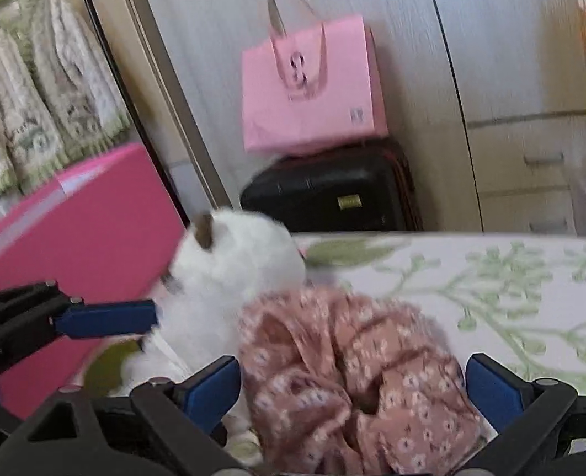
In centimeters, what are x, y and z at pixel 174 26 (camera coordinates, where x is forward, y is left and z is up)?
(97.5, 33.6, 56.9)

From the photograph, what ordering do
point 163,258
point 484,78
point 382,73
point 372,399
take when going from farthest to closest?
point 382,73
point 484,78
point 163,258
point 372,399

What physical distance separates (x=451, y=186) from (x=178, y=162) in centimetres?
90.3

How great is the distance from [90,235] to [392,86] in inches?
30.02

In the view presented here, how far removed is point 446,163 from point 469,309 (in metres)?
0.805

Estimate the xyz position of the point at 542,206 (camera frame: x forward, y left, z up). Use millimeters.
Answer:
(875, -606, 89)

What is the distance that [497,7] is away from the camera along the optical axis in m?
0.678

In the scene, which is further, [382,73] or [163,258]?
[382,73]

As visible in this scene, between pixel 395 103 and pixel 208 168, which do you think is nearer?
pixel 395 103

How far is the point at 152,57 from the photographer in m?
1.180

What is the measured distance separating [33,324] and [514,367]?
0.222m

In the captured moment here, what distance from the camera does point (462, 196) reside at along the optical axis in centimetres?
94.8

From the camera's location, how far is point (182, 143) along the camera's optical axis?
131.7 centimetres

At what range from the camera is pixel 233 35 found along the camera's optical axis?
0.935 m

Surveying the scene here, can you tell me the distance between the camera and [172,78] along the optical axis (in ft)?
3.961

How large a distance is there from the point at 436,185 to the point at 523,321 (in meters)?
0.842

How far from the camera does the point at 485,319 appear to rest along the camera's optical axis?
0.182m

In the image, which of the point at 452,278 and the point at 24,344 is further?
the point at 452,278

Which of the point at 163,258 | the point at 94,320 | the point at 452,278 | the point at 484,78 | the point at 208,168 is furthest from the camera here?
the point at 208,168

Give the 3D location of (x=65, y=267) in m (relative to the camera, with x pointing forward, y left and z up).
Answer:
(0.279, 0.175, -0.019)

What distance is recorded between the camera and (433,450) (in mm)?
113

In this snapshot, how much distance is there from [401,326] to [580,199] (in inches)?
34.56

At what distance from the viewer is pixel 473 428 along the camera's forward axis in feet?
0.390
